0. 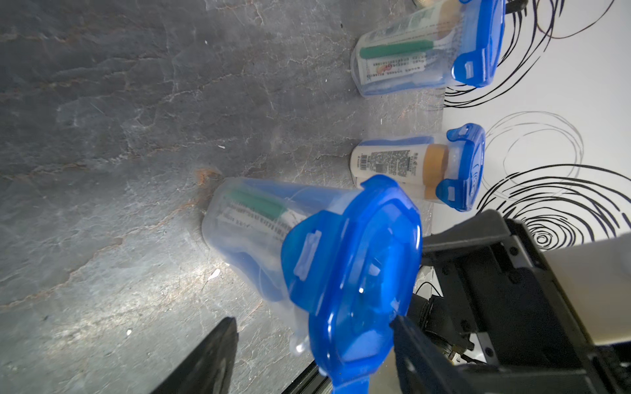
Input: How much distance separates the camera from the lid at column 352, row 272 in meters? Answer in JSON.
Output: {"value_m": 0.086}
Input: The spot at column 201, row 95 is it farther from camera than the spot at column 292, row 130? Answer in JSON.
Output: {"value": false}
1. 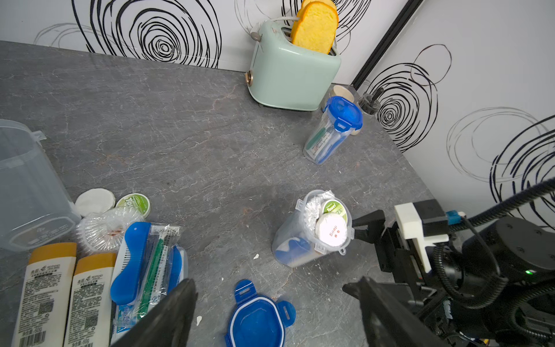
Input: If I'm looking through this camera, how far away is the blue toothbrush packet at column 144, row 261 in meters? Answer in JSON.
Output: {"value_m": 0.264}
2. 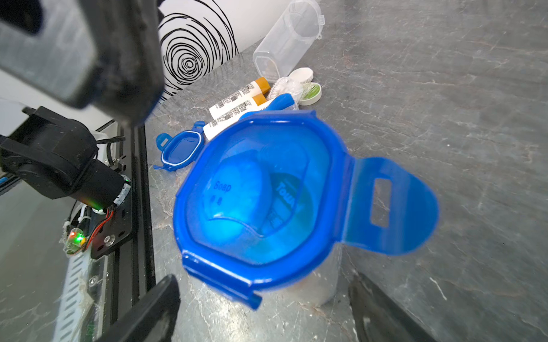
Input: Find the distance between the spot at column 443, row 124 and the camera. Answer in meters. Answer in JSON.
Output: {"value_m": 0.245}
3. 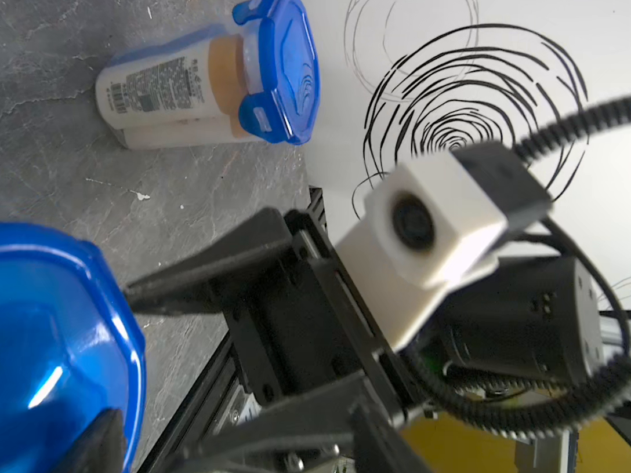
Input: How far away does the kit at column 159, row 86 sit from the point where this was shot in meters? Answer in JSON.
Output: {"value_m": 0.230}
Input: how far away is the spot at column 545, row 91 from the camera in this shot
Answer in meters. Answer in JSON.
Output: {"value_m": 0.621}
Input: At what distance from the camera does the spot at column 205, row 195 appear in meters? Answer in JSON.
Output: {"value_m": 0.393}
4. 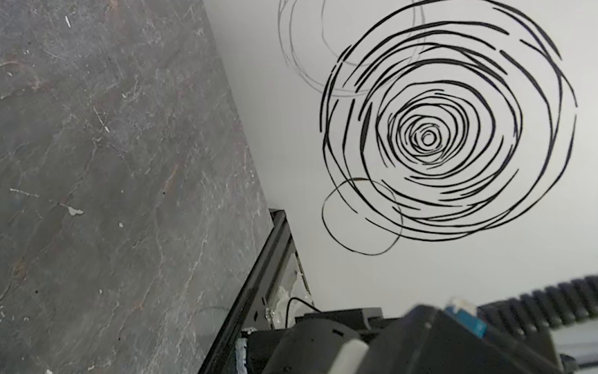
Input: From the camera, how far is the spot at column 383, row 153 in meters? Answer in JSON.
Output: {"value_m": 0.744}
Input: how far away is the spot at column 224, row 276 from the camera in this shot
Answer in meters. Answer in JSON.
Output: {"value_m": 0.534}
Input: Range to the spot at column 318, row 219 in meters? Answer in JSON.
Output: {"value_m": 0.791}
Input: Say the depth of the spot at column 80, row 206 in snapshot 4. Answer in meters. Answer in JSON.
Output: {"value_m": 0.318}
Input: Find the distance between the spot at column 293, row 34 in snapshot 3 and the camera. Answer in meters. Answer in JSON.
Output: {"value_m": 0.226}
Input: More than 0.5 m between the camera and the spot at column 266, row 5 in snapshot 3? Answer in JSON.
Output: {"value": false}
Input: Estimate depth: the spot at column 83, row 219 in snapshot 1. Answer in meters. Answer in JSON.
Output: {"value_m": 0.267}
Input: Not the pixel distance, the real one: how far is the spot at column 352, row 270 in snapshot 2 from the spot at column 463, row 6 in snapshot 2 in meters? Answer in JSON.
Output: {"value_m": 0.455}
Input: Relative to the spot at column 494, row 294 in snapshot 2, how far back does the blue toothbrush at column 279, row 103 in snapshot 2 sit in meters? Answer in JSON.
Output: {"value_m": 0.158}
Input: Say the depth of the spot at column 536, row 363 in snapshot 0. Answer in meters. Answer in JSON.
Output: {"value_m": 0.133}
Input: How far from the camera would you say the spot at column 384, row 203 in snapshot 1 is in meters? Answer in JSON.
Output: {"value_m": 0.532}
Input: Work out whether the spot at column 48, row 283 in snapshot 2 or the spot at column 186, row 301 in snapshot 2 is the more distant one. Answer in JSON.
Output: {"value": "spot at column 48, row 283 in snapshot 2"}
